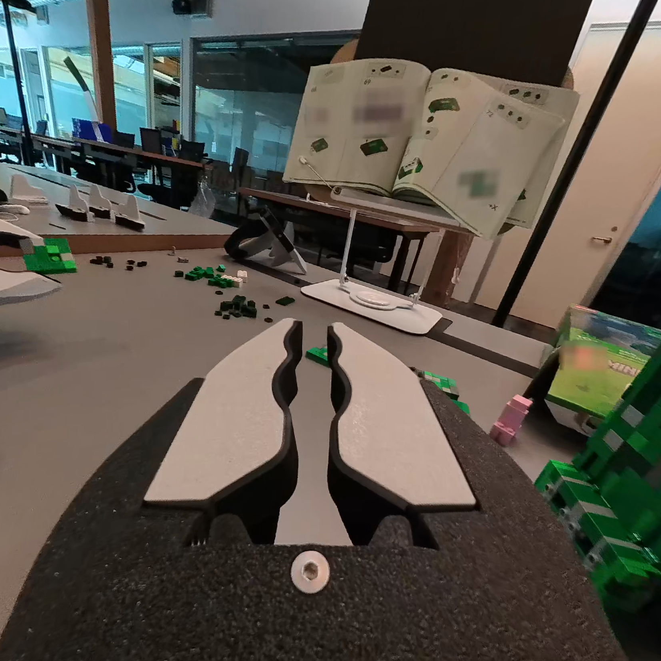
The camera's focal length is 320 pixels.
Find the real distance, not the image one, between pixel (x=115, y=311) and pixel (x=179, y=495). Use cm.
36.9
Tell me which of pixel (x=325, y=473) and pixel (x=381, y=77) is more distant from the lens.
pixel (x=381, y=77)
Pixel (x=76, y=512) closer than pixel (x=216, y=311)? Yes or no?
yes
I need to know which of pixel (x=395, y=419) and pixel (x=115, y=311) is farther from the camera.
pixel (x=115, y=311)
